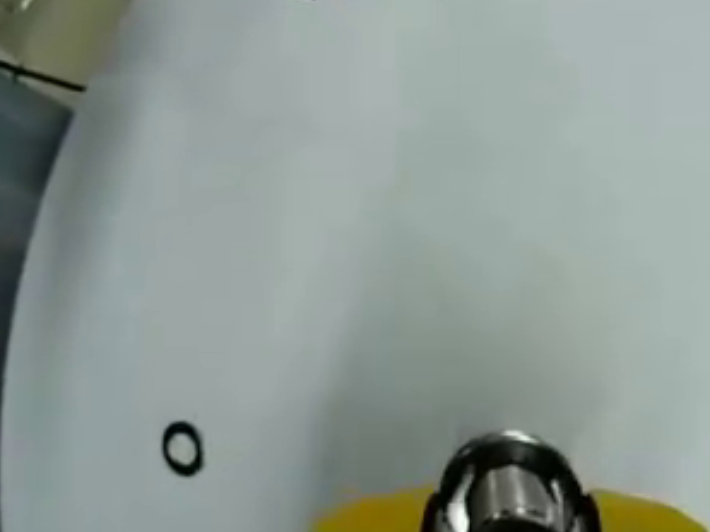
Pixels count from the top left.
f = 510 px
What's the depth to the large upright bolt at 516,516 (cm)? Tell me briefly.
Somewhere near 8 cm.
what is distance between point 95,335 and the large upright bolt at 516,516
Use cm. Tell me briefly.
Close to 17 cm.
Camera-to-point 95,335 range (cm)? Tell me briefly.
I'd estimate 18 cm.
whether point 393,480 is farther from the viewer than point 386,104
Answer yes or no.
No.
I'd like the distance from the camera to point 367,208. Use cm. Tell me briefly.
That's 16 cm.
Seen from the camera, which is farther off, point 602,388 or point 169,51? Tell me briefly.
Point 169,51 sits farther back.
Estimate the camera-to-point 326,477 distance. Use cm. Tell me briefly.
Roughly 15 cm from the viewpoint.
